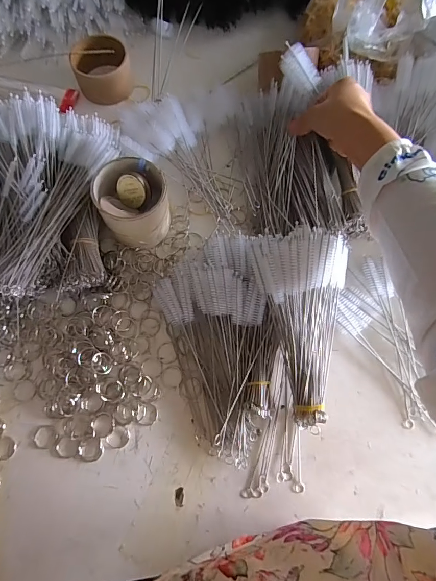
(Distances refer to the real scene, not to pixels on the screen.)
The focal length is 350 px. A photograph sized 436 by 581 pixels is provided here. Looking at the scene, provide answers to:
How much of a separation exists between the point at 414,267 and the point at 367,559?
0.209 metres

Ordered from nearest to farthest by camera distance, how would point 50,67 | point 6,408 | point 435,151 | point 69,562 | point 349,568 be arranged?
point 349,568 < point 69,562 < point 6,408 < point 435,151 < point 50,67

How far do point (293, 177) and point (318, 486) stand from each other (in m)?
0.367

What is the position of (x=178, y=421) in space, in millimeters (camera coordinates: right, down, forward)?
(-44, 147, 390)

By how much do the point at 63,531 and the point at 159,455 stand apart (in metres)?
0.117

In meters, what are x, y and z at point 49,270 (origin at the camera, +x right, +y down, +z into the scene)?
(-0.193, -0.022, 0.396)

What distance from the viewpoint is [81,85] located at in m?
0.505

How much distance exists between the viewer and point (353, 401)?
1.338 feet

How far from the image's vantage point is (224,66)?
21.00 inches

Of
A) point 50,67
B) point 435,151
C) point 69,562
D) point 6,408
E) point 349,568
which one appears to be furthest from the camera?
point 50,67

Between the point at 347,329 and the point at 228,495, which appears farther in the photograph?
the point at 347,329

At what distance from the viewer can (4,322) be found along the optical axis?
0.406m

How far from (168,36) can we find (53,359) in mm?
508

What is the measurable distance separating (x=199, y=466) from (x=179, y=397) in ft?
0.246

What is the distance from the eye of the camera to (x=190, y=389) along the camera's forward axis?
1.310ft

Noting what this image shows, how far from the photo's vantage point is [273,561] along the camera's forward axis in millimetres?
243

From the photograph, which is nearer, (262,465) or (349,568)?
(349,568)

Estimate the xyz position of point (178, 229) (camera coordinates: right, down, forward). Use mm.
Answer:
(-52, -81, 460)

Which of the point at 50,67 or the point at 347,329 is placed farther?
the point at 50,67

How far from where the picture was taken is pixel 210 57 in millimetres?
533

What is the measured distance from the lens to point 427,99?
1.494ft

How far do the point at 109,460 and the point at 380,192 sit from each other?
38.3 cm

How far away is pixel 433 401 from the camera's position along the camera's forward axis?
241mm
